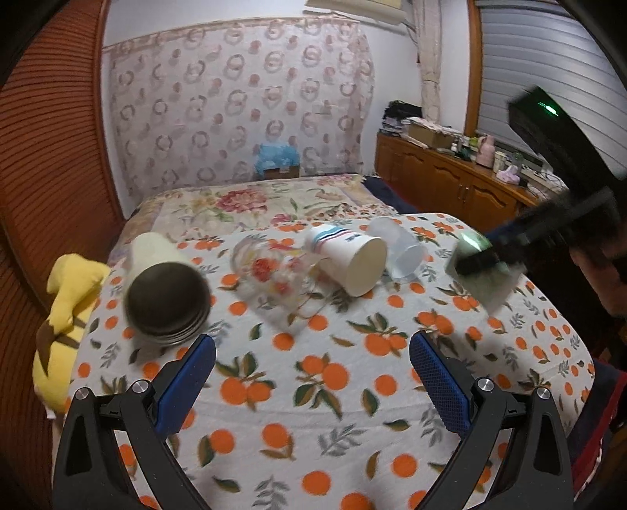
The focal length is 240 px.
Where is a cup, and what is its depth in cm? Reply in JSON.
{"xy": [353, 259], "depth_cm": 23.9}
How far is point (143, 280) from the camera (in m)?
0.212
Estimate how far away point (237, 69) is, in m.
1.380
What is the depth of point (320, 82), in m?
1.620
